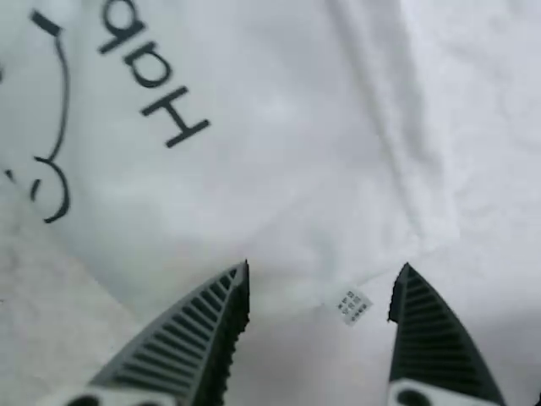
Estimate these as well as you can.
is point [235, 25] nearer to camera compared to point [489, 284] -> yep
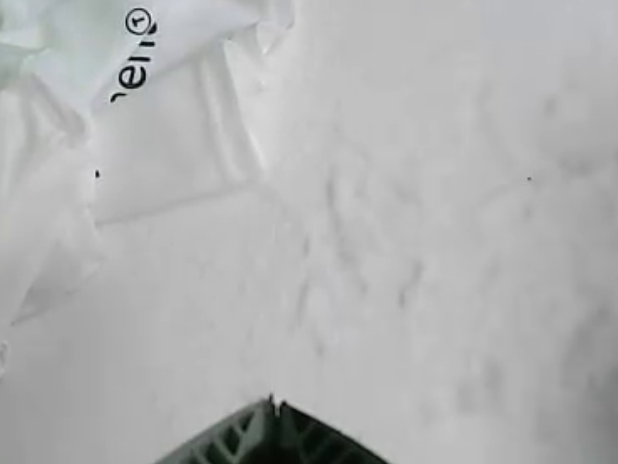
is point [211, 446] nearer to camera compared to point [309, 61] -> yep
